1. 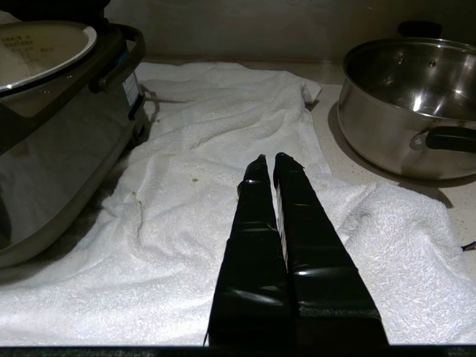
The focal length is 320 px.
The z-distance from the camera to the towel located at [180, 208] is 396 mm.
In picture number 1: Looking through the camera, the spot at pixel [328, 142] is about 500 mm away.
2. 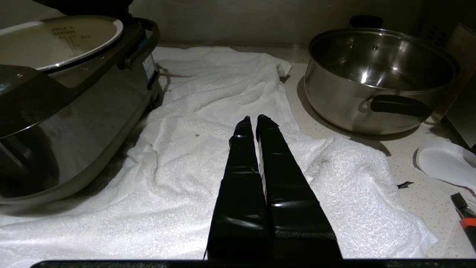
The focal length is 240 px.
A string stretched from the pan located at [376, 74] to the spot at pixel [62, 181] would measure 600 mm.
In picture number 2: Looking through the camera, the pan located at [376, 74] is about 525 mm away.
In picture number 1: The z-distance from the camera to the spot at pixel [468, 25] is 555 mm.
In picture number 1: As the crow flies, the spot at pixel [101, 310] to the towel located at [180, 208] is 137 mm.
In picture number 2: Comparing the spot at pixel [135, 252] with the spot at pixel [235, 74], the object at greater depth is the spot at pixel [235, 74].
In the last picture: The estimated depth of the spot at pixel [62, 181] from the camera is 298 mm.
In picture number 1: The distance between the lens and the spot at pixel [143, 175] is 446 mm.
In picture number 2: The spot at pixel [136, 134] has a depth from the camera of 439 mm.
